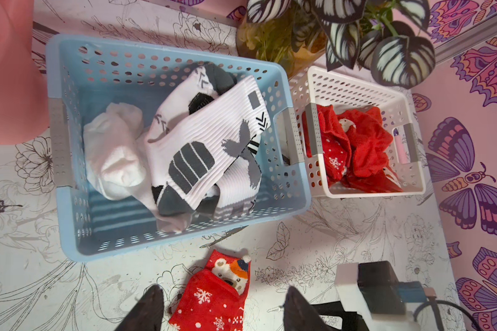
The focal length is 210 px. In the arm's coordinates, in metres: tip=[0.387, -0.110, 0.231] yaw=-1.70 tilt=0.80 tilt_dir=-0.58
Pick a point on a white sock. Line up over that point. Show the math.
White sock: at (192, 156)
Spot straight below the gripper: (159, 254)
Gap right in the picture ≈ 0.018 m
Gap up in the picture ≈ 0.108 m
Picture right, in the arm's axes = (cos(yaw), sin(yaw)) = (cos(-1.70), sin(-1.70)) = (-0.129, -0.992)
Picture up, in the arm's axes = (-sin(yaw), cos(yaw)) = (0.992, -0.129)
Move = gap right * picture right + gap up * picture up = 0.018 * (-0.129, -0.992) + 0.108 * (0.992, -0.129) = (0.105, -0.032) m
Target = tip + move = (0.387, -0.110) + (0.105, -0.032) = (0.492, -0.142) m
Distance to move = sqrt(0.105^2 + (-0.032)^2) = 0.110 m
Lined up before the move (within 0.02 m)? 0.110 >= 0.02, so no
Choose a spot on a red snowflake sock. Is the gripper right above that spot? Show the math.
Red snowflake sock: at (206, 317)
Spot straight below the gripper: (159, 254)
Gap right in the picture ≈ 0.062 m
Gap up in the picture ≈ -0.076 m
Picture right, in the arm's axes = (cos(yaw), sin(yaw)) = (cos(-1.70), sin(-1.70)) = (-0.129, -0.992)
Picture up, in the arm's axes = (-sin(yaw), cos(yaw)) = (0.992, -0.129)
Move = gap right * picture right + gap up * picture up = 0.062 * (-0.129, -0.992) + (-0.076) * (0.992, -0.129) = (-0.083, -0.052) m
Target = tip + move = (0.387, -0.110) + (-0.083, -0.052) = (0.304, -0.162) m
Distance to move = sqrt((-0.083)^2 + (-0.052)^2) = 0.098 m
Lined up (within 0.02 m)? 0.098 >= 0.02, so no
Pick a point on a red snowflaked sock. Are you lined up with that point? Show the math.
Red snowflaked sock: at (370, 139)
Spot straight below the gripper: (159, 254)
Gap right in the picture ≈ 0.357 m
Gap up in the picture ≈ 0.184 m
Picture right, in the arm's axes = (cos(yaw), sin(yaw)) = (cos(-1.70), sin(-1.70)) = (-0.129, -0.992)
Picture up, in the arm's axes = (-sin(yaw), cos(yaw)) = (0.992, -0.129)
Move = gap right * picture right + gap up * picture up = 0.357 * (-0.129, -0.992) + 0.184 * (0.992, -0.129) = (0.136, -0.378) m
Target = tip + move = (0.387, -0.110) + (0.136, -0.378) = (0.523, -0.488) m
Distance to move = sqrt(0.136^2 + (-0.378)^2) = 0.402 m
Lined up (within 0.02 m)? 0.402 >= 0.02, so no
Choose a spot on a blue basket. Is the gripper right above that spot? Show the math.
Blue basket: at (99, 72)
Spot straight below the gripper: (159, 254)
Gap right in the picture ≈ -0.090 m
Gap up in the picture ≈ 0.207 m
Picture right, in the arm's axes = (cos(yaw), sin(yaw)) = (cos(-1.70), sin(-1.70)) = (-0.129, -0.992)
Picture up, in the arm's axes = (-sin(yaw), cos(yaw)) = (0.992, -0.129)
Move = gap right * picture right + gap up * picture up = -0.090 * (-0.129, -0.992) + 0.207 * (0.992, -0.129) = (0.217, 0.063) m
Target = tip + move = (0.387, -0.110) + (0.217, 0.063) = (0.604, -0.047) m
Distance to move = sqrt(0.217^2 + 0.063^2) = 0.226 m
Lined up (within 0.02 m)? 0.226 >= 0.02, so no
